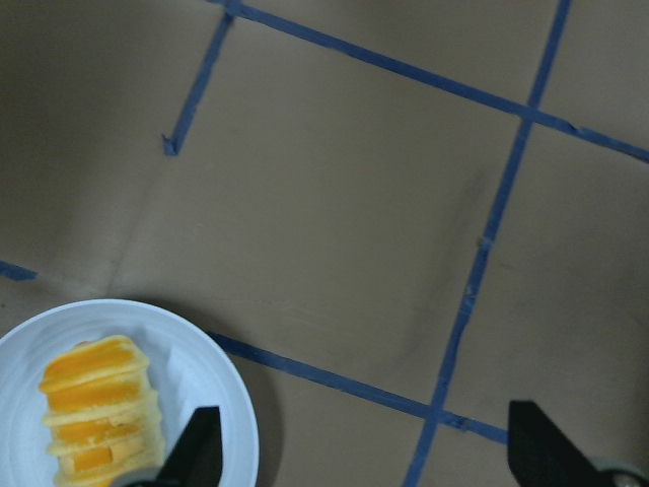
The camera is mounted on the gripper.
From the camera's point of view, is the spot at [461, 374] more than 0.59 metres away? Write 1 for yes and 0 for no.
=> 0
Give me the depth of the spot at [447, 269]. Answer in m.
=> 0.352 metres.
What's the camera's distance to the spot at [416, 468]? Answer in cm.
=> 34.0 centimetres.
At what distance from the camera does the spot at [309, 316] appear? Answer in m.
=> 0.344 metres.
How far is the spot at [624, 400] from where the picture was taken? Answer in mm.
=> 353 millimetres.
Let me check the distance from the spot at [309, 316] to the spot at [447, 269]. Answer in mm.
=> 108 millimetres.
